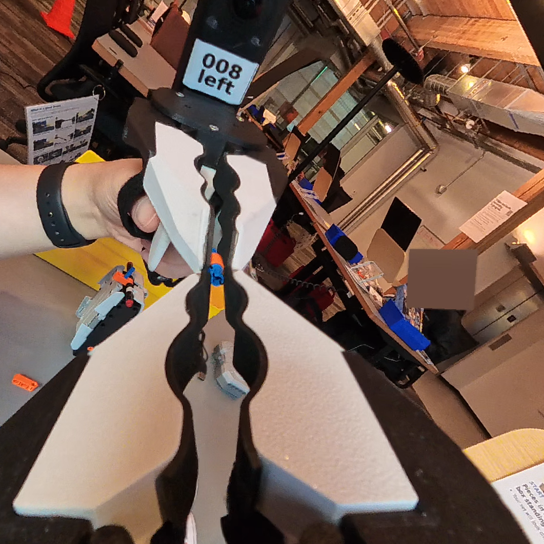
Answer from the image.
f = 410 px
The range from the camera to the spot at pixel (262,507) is 7.2 cm.
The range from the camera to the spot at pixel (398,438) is 7.6 cm.
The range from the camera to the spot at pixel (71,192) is 30.5 cm.
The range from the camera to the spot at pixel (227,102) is 27.4 cm.
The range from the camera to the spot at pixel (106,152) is 208.1 cm.
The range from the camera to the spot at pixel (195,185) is 17.8 cm.
